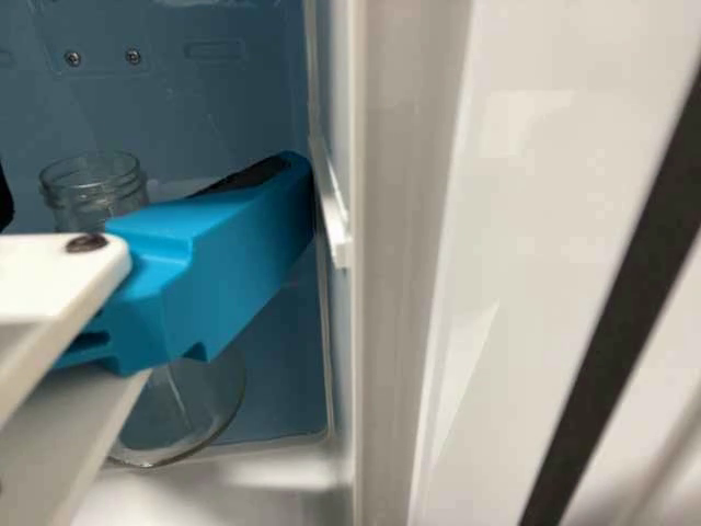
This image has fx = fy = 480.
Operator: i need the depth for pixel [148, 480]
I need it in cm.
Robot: 22.4 centimeters.
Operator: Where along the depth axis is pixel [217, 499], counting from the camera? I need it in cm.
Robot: 21.7 centimeters.
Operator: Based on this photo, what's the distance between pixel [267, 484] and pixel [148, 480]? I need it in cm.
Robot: 5.6 centimeters.
